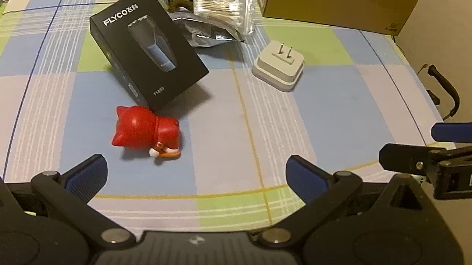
Turn the image a quarter turn counterclockwise. Which of the white plug adapter or the red cat figurine would then be further left? Answer: The white plug adapter
If the red cat figurine is the target, which direction of camera turn would worsen the aim, left or right? Answer: Right
The red cat figurine is not as close as the white plug adapter to which side edge of the photo, right or left? Answer: Right
